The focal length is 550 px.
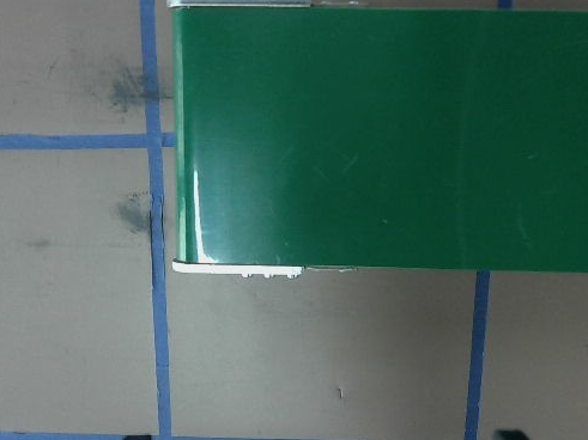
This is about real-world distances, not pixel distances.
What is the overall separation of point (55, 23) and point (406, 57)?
24.3 cm

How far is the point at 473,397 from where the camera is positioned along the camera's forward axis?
42.4 centimetres

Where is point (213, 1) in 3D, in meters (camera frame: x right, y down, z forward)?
(-0.046, -0.124, 0.318)

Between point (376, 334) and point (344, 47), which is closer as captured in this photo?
point (344, 47)

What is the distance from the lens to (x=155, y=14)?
38.5 centimetres

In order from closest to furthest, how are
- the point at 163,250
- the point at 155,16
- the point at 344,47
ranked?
the point at 344,47
the point at 155,16
the point at 163,250

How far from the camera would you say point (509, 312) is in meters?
0.414

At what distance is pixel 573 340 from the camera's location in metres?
0.416

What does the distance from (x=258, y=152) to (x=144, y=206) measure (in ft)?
0.395

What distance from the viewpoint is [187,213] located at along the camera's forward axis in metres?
0.334

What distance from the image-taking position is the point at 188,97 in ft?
1.069

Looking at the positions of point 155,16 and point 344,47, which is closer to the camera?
point 344,47

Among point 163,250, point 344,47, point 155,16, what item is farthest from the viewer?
point 163,250

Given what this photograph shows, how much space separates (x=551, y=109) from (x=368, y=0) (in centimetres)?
14.1

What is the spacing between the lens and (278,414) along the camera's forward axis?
428mm

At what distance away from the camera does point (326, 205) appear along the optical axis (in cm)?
33.2

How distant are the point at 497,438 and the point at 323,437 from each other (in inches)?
12.31

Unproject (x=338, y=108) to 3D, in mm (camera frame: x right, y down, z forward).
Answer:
(26, -65, 326)

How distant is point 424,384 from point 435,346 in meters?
0.032

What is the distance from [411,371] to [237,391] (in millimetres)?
135

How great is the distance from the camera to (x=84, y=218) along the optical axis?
40.7 centimetres

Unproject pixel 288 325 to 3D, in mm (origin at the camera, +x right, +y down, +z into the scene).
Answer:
(-5, 80, 418)
